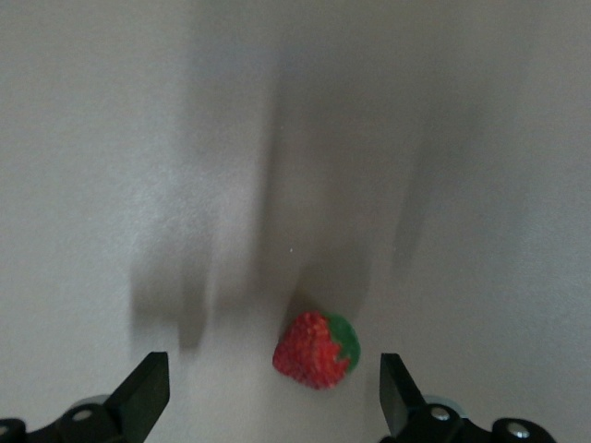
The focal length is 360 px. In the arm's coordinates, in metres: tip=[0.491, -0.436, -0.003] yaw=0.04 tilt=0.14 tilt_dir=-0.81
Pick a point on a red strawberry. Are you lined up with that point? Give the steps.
Red strawberry: pixel (317, 353)
Where the gripper would land: (275, 356)
Offset right in the image: about 0.018 m
Offset up in the image: about 0.007 m
Image right, in the arm's axes = (cos(yaw), sin(yaw)) = (cos(0.04), sin(0.04)) = (0.999, 0.040)
Image up, in the arm's axes = (-sin(yaw), cos(yaw)) = (-0.040, 0.999)
Move = offset right * image right + offset up * image up = 0.018 * (0.999, 0.040) + 0.007 * (-0.040, 0.999) = (0.018, 0.008) m
New position = tip + move = (0.491, -0.436) + (0.018, 0.008) = (0.509, -0.428) m
Length of the move = sqrt(0.018^2 + 0.008^2) = 0.01970 m
Lined up (within 0.02 m)? 0.01970 < 0.02, so yes
